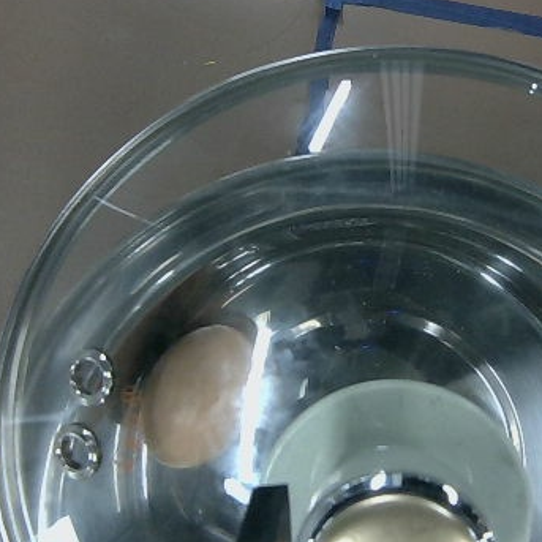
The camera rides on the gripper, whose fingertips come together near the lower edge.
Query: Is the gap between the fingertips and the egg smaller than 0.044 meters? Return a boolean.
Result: False
